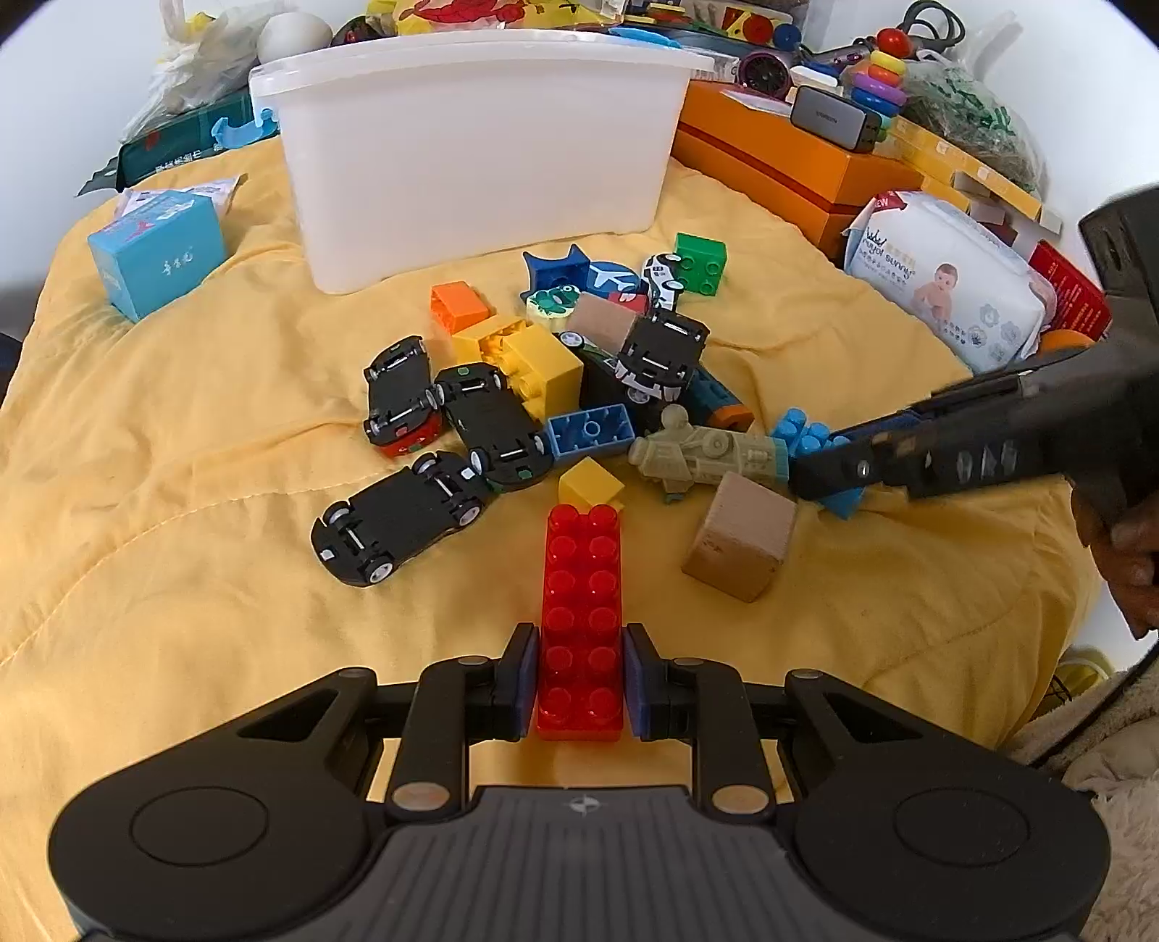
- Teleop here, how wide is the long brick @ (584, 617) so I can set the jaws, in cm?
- About 2.1 cm, judging by the image.
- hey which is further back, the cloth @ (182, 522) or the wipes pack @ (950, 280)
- The farther one is the wipes pack.
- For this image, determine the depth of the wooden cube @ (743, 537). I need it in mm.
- I'd estimate 166 mm.
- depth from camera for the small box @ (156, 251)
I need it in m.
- That's 0.226 m.
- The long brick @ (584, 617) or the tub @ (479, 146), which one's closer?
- Closer: the long brick
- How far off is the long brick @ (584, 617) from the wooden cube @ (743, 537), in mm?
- Somewhere around 59 mm.
